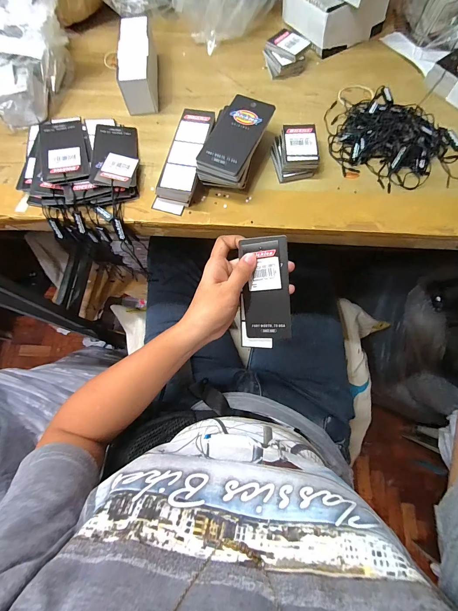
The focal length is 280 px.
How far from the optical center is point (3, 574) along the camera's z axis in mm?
163

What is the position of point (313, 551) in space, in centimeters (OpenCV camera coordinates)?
(5.4, 15.7, 17.6)

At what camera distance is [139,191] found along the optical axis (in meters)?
0.33

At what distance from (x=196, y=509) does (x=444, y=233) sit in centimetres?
36.1

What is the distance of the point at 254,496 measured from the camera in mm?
214

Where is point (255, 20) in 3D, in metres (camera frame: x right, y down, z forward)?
(0.039, -0.417, 0.403)

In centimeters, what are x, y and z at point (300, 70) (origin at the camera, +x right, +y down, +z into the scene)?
(10.0, -33.0, 38.7)

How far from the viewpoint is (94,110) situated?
1.208ft

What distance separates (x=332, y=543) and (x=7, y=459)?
37.7 cm

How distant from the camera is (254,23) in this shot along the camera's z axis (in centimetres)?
40.5

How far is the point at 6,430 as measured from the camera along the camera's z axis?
36.4cm

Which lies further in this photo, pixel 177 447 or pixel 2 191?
pixel 2 191

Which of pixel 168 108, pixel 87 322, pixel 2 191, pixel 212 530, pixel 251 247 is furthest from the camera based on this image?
pixel 87 322

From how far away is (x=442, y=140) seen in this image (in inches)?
13.10

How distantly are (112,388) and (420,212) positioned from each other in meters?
0.39

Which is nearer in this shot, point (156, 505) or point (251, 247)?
point (156, 505)

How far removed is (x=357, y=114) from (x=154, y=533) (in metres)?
0.47

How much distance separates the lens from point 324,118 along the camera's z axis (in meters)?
0.36

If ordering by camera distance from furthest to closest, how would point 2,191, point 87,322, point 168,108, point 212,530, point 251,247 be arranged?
point 87,322
point 168,108
point 2,191
point 251,247
point 212,530

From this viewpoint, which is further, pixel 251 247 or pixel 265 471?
pixel 251 247

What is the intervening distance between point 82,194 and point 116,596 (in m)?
0.34

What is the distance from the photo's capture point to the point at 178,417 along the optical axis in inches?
14.03

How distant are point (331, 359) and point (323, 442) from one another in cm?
13.4
